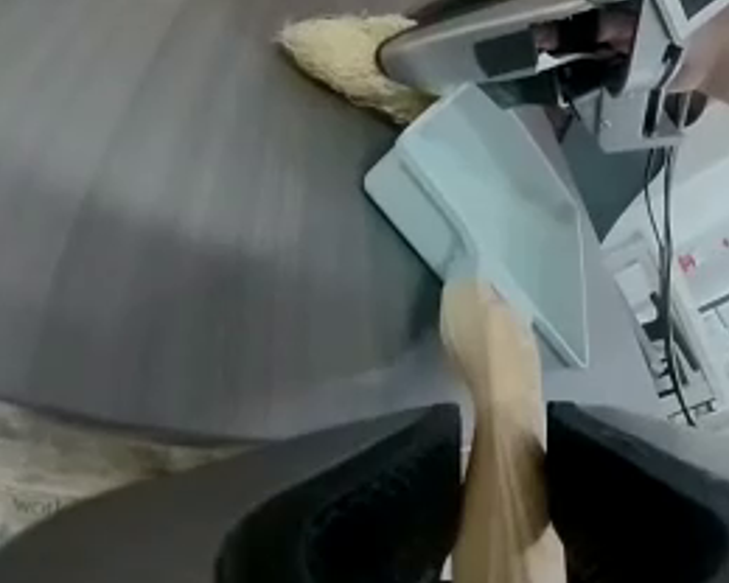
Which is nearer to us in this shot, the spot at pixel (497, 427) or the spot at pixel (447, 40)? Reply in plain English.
Between the spot at pixel (497, 427) and the spot at pixel (447, 40), the one closer to the camera is the spot at pixel (497, 427).
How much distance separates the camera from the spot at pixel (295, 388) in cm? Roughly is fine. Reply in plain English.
The range from the camera to the spot at pixel (295, 388) is 14 cm.
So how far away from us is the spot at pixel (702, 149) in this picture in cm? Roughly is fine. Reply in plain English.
The camera is separated from the spot at pixel (702, 149) by 96 cm.
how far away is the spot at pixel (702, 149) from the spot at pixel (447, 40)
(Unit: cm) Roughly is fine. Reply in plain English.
The actual distance between the spot at pixel (447, 40) and the spot at pixel (702, 149) is close to 130 cm.
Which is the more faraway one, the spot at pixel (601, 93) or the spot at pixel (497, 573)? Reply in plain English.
Of the spot at pixel (601, 93) and the spot at pixel (497, 573), the one with the larger depth is the spot at pixel (601, 93).
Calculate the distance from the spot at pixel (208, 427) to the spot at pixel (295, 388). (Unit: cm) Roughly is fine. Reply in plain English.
The Euclidean distance from the spot at pixel (208, 427) to the spot at pixel (295, 388) measures 3 cm.
